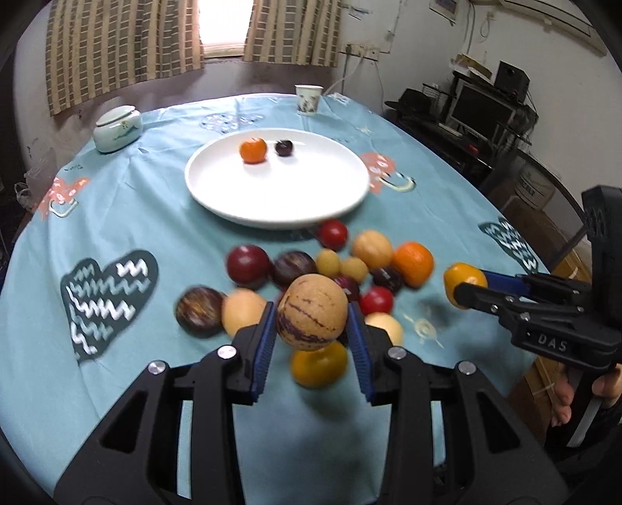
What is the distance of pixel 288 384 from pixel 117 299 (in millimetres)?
184

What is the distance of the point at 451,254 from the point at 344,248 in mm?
150

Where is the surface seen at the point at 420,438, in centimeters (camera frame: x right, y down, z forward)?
(2.5, 4.5, 3.8)

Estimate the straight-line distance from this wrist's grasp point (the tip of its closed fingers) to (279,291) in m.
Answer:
0.09

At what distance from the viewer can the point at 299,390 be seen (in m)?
0.16

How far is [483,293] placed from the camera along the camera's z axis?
13.8 centimetres

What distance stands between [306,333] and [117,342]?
0.18m

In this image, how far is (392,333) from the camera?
0.17m

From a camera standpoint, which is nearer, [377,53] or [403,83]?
[377,53]

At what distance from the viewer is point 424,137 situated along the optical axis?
1.06 metres

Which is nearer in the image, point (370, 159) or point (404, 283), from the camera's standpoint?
point (404, 283)

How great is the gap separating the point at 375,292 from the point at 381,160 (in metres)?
0.32

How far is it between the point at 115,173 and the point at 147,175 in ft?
0.30

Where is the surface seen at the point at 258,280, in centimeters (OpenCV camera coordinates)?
(-4.5, 2.9, 20.3)

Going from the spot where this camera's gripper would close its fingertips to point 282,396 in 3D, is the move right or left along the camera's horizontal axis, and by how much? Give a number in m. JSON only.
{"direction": "left", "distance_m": 0.021}

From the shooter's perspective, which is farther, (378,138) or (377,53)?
(377,53)

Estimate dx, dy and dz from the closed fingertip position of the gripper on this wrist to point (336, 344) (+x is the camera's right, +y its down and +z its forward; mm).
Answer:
(18, 35, 30)

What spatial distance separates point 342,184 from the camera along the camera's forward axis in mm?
343

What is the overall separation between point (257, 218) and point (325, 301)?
0.475ft

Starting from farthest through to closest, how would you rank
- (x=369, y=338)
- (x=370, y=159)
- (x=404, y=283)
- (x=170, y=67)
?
(x=170, y=67) → (x=370, y=159) → (x=404, y=283) → (x=369, y=338)

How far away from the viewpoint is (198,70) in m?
0.83

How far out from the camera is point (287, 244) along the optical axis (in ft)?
0.85

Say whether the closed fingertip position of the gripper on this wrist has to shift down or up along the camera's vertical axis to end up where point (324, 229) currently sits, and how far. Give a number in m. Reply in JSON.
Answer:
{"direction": "up", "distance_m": 0.053}

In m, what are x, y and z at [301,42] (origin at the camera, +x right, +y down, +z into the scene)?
(-0.041, -0.906, 0.768)

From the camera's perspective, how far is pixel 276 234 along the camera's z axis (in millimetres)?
269

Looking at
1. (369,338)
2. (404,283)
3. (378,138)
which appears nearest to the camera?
(369,338)

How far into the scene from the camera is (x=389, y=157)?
1.443 ft
